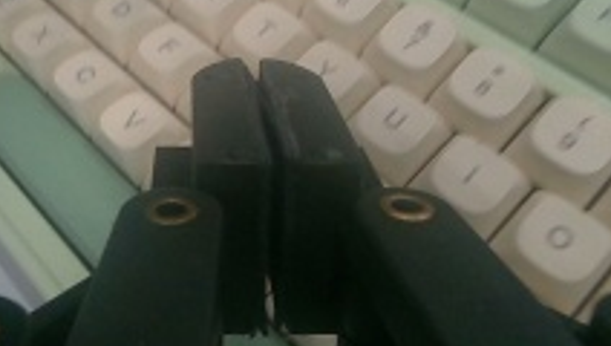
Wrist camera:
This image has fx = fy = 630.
(1) is the point at [159, 260] further away than 10 cm from cam
Solution: No
(2) Work out how far the point at [378, 85] is from the camera's viewpoint.
Solution: 14 cm, roughly.
(3) How far off is the point at [549, 102] from whoever took this picture?
Solution: Approximately 14 cm.
(4) Distance of the point at [327, 18] from the lens?
Solution: Approximately 15 cm.
(5) distance camera the point at [494, 214]
Solution: The point at [494, 214] sits about 13 cm away.
(6) How much distance lies between the point at [159, 260] and the point at [378, 85], point to point?
Solution: Somewhere around 9 cm.
